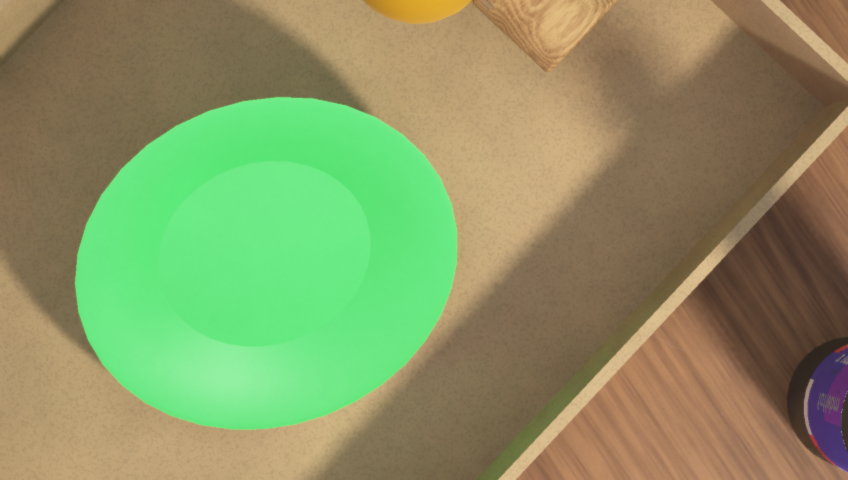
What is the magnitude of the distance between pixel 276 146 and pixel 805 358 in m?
0.264

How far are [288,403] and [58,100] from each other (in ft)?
0.575

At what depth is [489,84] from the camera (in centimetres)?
88.3

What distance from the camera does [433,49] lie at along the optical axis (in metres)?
0.883

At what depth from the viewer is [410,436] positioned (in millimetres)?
881

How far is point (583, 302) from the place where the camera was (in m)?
0.881

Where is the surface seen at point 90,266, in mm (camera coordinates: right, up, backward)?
(-141, -11, -812)

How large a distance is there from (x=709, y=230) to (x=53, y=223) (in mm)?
302

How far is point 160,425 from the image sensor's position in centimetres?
88.1

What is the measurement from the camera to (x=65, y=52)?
2.897 feet

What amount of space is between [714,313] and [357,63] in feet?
0.660

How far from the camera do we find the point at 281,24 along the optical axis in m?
0.883

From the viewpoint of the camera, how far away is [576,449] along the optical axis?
884 millimetres

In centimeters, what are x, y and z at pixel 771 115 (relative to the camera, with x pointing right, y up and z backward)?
(16.0, 5.7, -88.2)

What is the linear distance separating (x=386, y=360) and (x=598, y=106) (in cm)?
15.2

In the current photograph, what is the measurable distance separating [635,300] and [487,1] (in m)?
0.159

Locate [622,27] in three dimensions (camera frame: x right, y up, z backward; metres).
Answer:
(0.092, 0.098, -0.883)

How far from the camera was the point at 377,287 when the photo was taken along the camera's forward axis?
86.4cm
